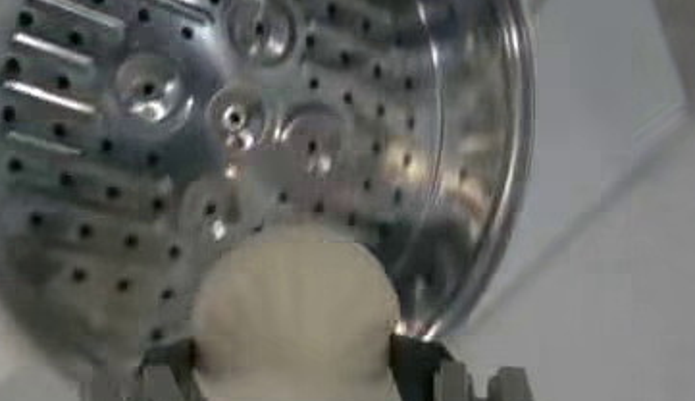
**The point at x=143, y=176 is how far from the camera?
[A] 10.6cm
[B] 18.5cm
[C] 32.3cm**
C

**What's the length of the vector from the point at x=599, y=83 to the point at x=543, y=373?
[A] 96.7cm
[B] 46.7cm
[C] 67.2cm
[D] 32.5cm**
D

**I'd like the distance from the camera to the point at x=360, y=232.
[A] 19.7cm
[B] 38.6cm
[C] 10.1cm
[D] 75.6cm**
B

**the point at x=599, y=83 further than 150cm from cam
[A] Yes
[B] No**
B

